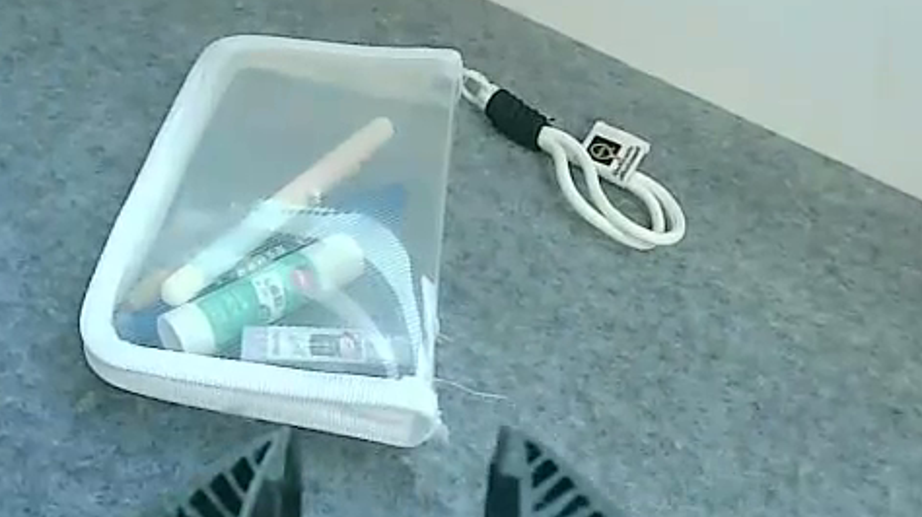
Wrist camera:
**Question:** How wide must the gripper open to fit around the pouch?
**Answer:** 0.136m

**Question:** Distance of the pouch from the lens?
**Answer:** 0.426m

